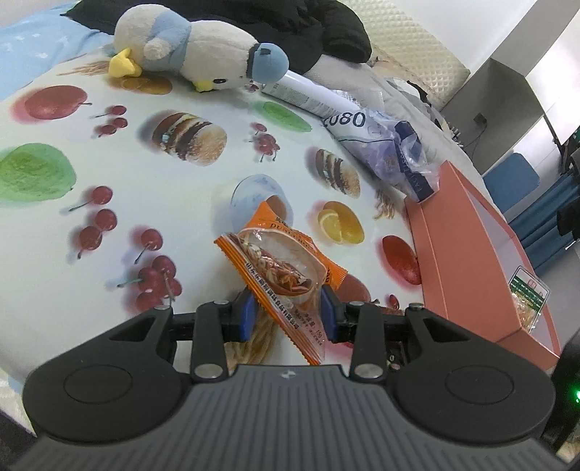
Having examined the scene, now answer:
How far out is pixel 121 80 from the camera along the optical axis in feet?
0.928

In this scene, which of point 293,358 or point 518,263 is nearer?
point 293,358

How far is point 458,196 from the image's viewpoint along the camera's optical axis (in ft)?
1.156

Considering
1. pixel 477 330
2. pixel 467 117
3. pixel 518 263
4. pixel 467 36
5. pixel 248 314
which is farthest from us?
pixel 467 117

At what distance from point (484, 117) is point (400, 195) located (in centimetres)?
199.3

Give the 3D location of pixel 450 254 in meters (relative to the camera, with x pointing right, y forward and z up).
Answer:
(0.219, 0.322, -0.036)

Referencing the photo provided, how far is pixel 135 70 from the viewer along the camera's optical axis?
0.282 metres

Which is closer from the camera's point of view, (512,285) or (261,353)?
(261,353)

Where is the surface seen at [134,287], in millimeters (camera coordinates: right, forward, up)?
(-104, 158, -40)

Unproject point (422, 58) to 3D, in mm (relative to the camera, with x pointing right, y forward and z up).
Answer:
(941, 1471, 1196)

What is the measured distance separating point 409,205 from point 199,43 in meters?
0.435

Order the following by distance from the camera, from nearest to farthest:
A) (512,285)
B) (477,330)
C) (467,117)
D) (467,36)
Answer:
(477,330) → (512,285) → (467,36) → (467,117)

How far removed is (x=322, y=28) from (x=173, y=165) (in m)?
0.629

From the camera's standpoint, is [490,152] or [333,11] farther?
[490,152]

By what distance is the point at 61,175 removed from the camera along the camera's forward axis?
166mm

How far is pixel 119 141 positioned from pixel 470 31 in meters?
2.297

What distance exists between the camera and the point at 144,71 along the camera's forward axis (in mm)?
319

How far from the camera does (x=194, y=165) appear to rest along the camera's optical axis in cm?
26.4

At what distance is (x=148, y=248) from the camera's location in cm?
18.2

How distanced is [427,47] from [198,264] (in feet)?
6.740

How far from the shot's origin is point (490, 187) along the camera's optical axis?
1.533 meters

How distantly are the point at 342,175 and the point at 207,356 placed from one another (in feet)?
1.225

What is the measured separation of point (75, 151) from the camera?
188mm
